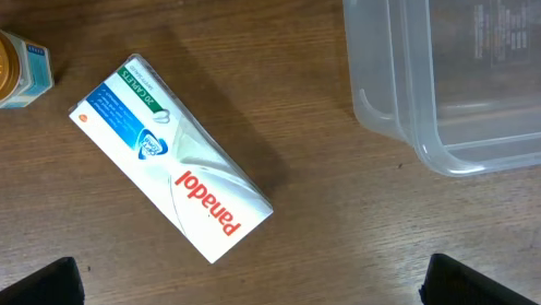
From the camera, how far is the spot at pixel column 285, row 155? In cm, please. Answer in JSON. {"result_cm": 24.0}
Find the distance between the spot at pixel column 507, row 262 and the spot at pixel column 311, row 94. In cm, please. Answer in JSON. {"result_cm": 20.3}
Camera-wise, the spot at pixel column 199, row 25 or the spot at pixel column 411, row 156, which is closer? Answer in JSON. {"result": "spot at pixel column 199, row 25"}
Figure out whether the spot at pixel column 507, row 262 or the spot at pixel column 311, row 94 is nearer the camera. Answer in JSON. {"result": "spot at pixel column 311, row 94"}
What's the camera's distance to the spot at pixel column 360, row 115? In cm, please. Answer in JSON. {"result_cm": 24.2}
